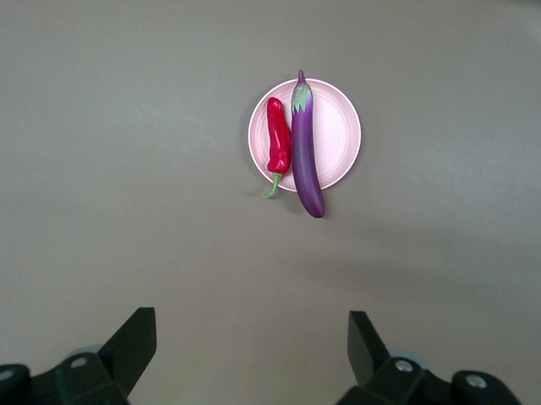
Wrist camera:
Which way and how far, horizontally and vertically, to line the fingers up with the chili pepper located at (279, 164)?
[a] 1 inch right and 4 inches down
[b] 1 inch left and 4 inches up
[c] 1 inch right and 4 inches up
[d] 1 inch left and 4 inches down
[c] 1 inch right and 4 inches up

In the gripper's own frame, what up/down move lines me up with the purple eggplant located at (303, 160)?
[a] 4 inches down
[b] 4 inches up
[b] 4 inches up

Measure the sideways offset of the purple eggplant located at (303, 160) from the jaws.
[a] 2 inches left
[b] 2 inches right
[b] 2 inches right

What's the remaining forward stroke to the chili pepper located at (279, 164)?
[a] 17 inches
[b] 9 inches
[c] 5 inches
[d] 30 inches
[a] 17 inches

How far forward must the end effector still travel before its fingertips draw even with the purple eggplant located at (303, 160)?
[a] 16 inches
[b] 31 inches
[a] 16 inches

